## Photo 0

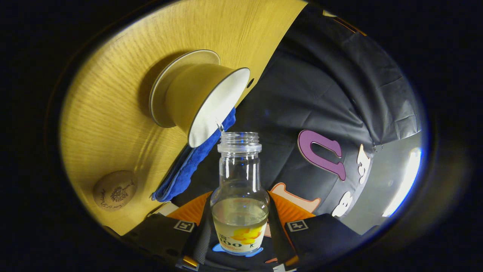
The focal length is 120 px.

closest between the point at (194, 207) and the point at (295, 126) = point at (194, 207)
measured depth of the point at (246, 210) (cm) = 9
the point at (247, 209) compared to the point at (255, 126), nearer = point at (247, 209)
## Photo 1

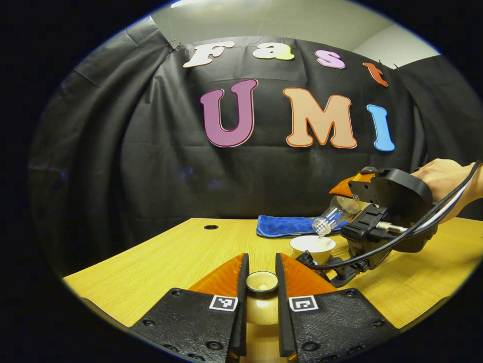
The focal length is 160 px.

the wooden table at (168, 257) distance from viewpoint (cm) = 30
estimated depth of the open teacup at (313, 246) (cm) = 25
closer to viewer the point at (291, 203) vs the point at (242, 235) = point at (242, 235)
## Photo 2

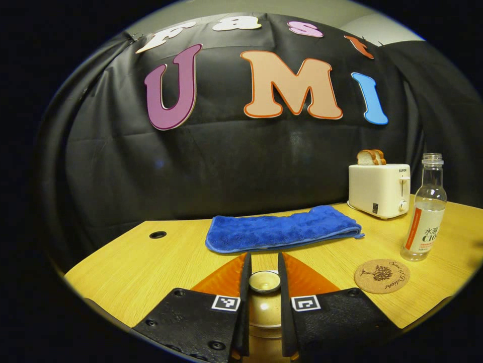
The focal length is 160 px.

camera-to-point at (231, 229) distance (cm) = 34
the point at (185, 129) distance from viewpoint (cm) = 44
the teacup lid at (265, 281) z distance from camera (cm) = 11
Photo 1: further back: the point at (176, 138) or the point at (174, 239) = point at (176, 138)
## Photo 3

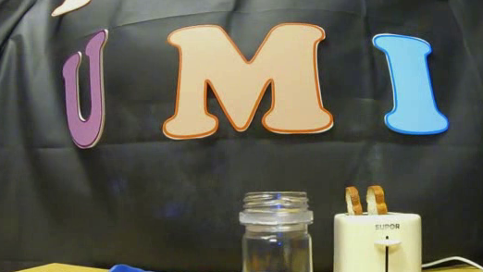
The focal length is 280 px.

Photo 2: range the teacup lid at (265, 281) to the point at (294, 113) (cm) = 47
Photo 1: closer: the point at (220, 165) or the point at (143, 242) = point at (143, 242)
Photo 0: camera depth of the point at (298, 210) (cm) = 8
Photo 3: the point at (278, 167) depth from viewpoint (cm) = 57
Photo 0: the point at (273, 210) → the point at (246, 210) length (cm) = 3
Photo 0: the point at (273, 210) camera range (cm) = 9
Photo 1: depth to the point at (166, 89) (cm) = 62
